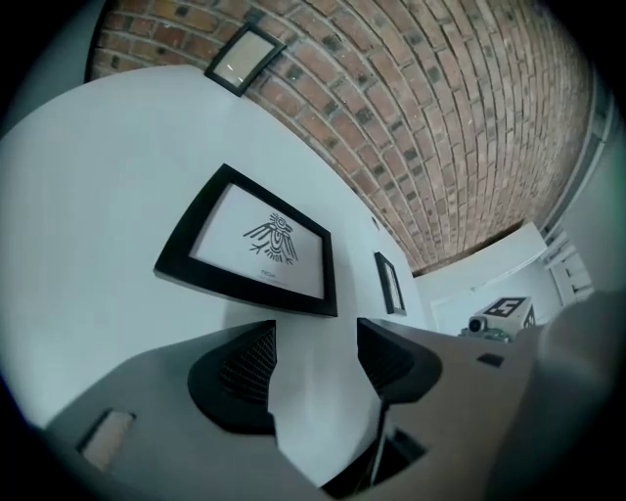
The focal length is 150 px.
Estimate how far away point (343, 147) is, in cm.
37.6
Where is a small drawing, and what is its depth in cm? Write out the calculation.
Pixel: (275, 232)
Opposite edges: (261, 226), (288, 263)
Size in pixels = √((288 − 261)² + (263 − 226)²) = 46 px
Physical size ≈ 4.2 cm
Depth = focal length × physical size ÷ size in pixels = 150 × 4.2 ÷ 46 = 13.7 cm
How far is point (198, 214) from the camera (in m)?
0.09
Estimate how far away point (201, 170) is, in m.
0.11
